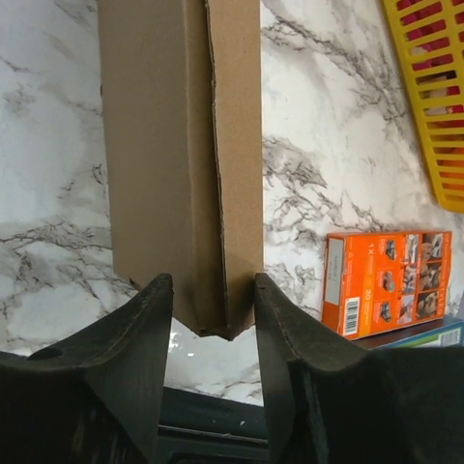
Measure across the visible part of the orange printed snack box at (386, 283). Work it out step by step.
Real size ≈ 10.0 cm
Opposite edges: (386, 232), (386, 331)
Size in pixels = 331 - 232 = 99 px
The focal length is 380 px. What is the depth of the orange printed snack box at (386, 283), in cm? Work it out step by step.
Distance from the camera = focal length · real size / size in pixels = 380 · 10.0 / 99 = 38.4 cm
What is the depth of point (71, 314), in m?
0.246
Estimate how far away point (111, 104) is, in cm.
22.0
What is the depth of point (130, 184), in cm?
19.9
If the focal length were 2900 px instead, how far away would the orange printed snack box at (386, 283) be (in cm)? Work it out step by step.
Distance from the camera = focal length · real size / size in pixels = 2900 · 10.0 / 99 = 292.9 cm
